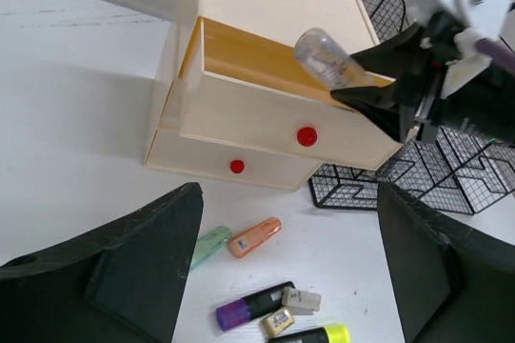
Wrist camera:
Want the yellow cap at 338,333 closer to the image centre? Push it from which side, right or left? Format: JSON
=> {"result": "right"}
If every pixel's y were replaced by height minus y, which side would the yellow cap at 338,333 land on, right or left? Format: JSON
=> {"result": "right"}
